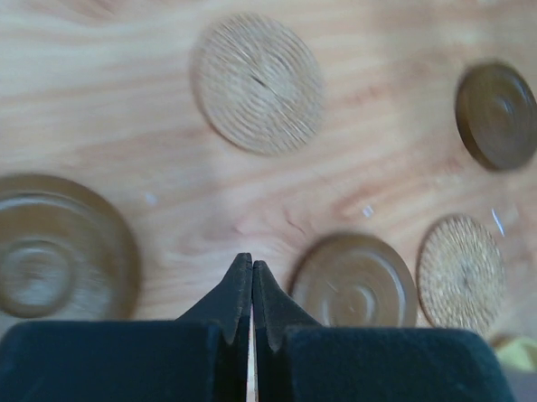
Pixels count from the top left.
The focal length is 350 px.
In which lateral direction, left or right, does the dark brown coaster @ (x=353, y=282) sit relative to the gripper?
right
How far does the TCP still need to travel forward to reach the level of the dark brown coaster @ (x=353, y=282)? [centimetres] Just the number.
5.4
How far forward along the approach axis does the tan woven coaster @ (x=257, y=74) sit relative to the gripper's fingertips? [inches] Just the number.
6.2
